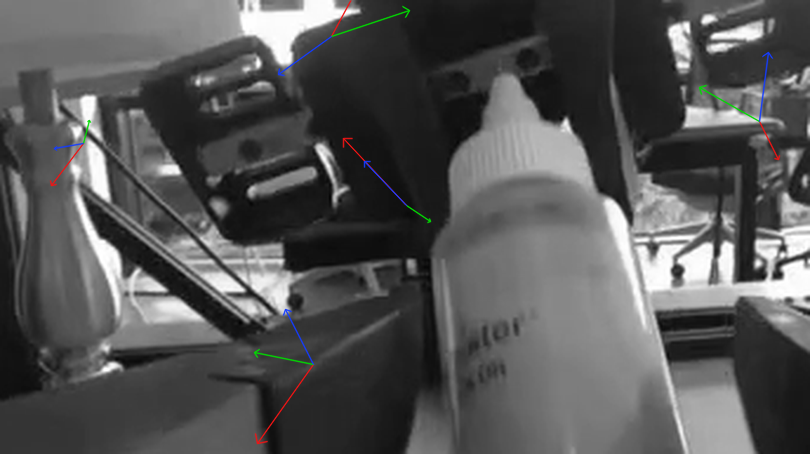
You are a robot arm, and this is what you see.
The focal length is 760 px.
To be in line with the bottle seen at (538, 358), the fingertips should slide 0.007 m left.
